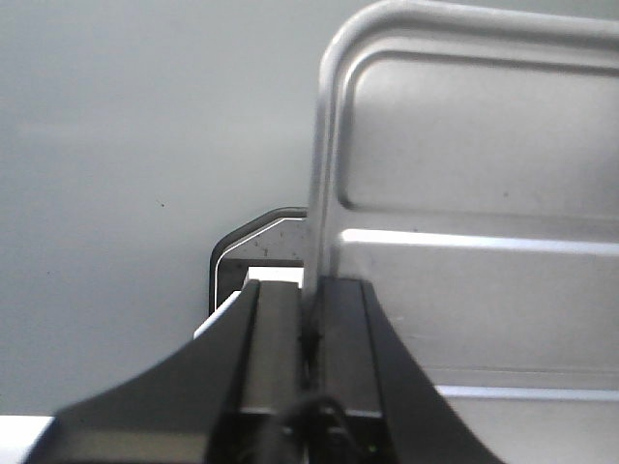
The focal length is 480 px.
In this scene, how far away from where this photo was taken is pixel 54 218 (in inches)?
34.80

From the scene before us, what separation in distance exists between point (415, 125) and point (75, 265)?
889 mm

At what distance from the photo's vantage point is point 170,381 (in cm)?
7.5

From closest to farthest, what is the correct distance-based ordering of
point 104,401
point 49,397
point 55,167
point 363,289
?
point 104,401, point 363,289, point 55,167, point 49,397

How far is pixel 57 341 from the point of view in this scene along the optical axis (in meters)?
1.013

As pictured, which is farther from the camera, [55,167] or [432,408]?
[55,167]

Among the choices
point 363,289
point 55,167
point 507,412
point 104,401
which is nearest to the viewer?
point 104,401

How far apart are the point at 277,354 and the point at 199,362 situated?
0.058 feet

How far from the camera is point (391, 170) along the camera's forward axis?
119mm

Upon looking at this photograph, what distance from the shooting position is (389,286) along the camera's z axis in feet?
0.435

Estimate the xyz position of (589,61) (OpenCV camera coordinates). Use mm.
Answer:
(80, -41, 131)

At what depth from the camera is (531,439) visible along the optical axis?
0.540ft

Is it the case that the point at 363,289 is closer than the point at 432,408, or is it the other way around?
the point at 432,408

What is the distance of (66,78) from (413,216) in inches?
37.73

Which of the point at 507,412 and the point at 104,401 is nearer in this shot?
the point at 104,401

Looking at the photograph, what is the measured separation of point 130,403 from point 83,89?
0.929 meters

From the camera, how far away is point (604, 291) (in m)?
0.147

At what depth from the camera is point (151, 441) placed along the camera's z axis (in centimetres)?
6.2

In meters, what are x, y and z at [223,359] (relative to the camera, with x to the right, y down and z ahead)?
(-0.013, 0.026, 0.084)

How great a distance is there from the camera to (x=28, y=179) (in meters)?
0.993

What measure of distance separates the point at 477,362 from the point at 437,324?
18mm

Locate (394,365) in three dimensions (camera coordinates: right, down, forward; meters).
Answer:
(0.018, 0.029, 0.088)
